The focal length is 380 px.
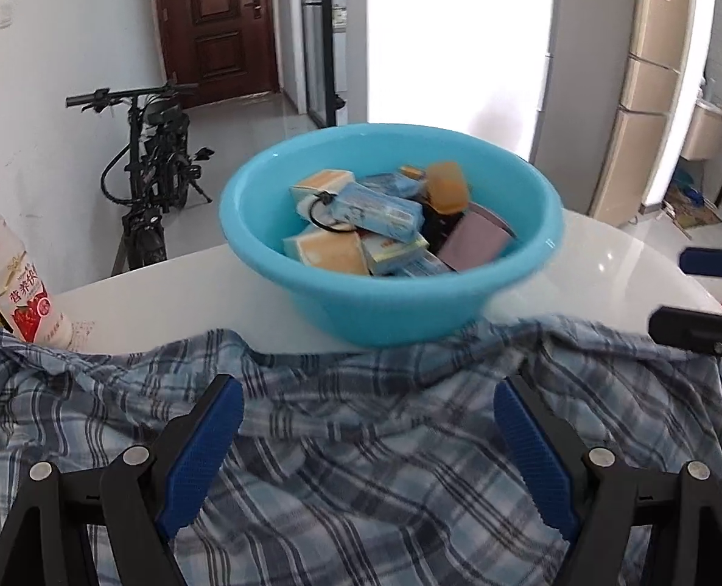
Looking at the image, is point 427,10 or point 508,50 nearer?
point 427,10

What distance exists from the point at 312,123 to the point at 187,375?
115.88 inches

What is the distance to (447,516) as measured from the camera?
0.731 ft

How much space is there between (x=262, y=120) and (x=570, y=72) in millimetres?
2497

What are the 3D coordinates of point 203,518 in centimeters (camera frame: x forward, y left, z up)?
(19.8, 10.4, -14.9)

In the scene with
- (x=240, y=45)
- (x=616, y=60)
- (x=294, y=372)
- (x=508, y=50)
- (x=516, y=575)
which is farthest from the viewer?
(x=240, y=45)

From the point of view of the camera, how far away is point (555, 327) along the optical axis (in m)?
0.276

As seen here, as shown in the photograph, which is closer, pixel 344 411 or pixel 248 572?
pixel 248 572

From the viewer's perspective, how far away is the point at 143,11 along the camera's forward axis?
6.869 ft

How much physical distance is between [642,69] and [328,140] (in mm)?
1528

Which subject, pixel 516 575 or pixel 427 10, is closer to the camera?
pixel 516 575

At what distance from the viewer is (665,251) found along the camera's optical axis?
1.581m

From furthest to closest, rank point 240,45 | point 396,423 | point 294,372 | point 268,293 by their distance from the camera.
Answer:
point 240,45, point 268,293, point 294,372, point 396,423

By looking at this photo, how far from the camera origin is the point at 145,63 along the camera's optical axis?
2.279 metres

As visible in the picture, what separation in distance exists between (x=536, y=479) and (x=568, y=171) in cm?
194.7

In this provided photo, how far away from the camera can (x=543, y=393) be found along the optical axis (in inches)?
10.54

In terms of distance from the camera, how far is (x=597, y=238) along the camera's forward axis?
1.503ft

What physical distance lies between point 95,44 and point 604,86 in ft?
8.249

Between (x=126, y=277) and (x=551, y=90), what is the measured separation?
1.928 meters

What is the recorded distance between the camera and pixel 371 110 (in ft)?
4.672

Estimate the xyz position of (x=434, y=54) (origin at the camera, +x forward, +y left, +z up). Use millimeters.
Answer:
(1312, -306, 995)

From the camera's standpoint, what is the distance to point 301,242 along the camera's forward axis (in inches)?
12.55

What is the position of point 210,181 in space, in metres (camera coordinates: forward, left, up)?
(2.149, 0.953, 0.693)
